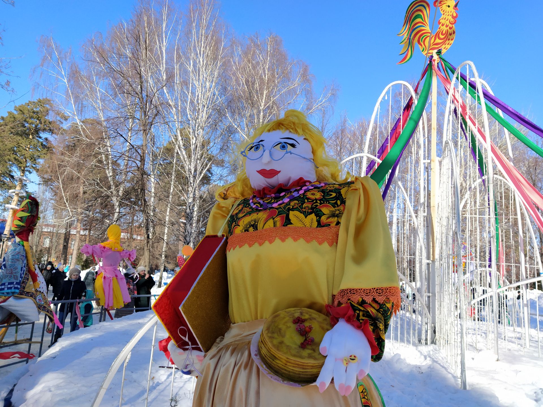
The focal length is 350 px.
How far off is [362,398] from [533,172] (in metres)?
17.0

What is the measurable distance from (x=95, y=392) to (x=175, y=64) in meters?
13.5

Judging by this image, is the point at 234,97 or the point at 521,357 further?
the point at 234,97

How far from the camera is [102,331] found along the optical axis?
17.8 feet

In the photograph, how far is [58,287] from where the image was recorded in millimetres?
10195

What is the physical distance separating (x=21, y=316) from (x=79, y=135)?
1156cm

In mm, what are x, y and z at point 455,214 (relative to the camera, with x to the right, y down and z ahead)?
(2019, 119, 3859)

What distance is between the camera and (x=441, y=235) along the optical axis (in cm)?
454

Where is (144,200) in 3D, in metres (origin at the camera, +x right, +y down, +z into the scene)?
(-3.74, -0.10, 10.34)

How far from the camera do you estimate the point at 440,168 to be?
511cm

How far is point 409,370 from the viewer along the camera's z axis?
171 inches

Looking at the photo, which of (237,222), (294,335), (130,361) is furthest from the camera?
(130,361)

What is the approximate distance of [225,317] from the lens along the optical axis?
177cm

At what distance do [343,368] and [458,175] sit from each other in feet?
11.0

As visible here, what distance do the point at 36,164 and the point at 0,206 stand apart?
4749 mm

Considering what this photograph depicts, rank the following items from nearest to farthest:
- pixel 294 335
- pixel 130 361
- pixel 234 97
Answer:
1. pixel 294 335
2. pixel 130 361
3. pixel 234 97

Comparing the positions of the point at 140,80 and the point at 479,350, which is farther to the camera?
the point at 140,80

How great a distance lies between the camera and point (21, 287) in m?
4.61

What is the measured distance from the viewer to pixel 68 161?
16.5 meters

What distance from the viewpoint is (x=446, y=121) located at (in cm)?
436

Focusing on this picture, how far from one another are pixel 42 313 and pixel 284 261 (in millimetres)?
10634

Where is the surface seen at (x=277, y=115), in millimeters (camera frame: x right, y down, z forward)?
(186, -2973, 11867)

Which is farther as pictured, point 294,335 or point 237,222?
point 237,222
